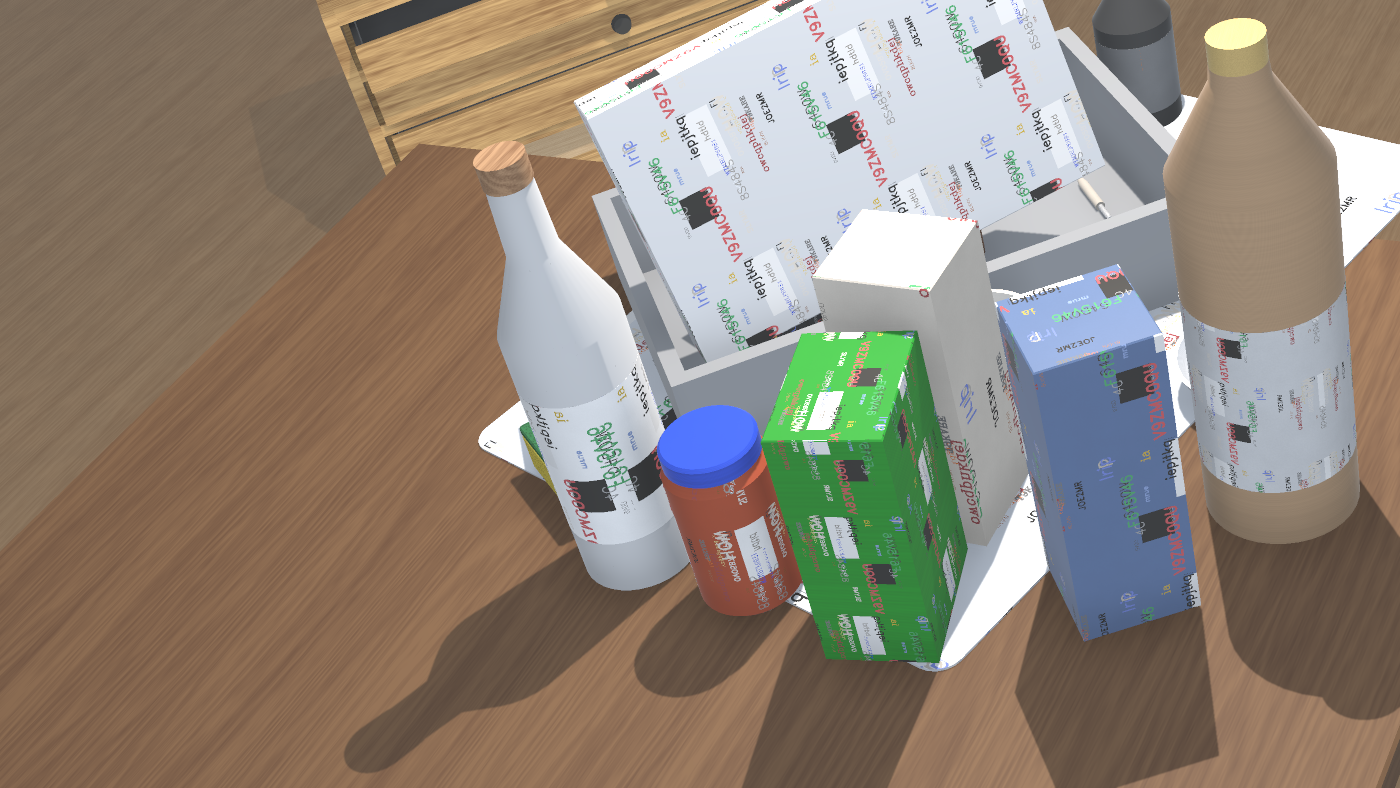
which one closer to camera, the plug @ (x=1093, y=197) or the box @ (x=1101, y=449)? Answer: The box.
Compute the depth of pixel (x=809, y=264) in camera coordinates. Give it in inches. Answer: Roughly 52 in.
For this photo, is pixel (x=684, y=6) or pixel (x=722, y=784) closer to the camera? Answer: Pixel (x=722, y=784).
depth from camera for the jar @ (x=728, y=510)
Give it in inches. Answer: Roughly 46 in.
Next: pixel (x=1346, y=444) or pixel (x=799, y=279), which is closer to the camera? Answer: Pixel (x=1346, y=444).
